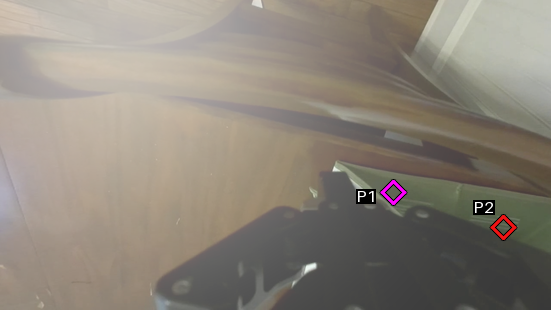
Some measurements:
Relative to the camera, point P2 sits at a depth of 391 mm.
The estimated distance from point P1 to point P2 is 153 mm.
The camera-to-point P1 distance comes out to 368 mm.
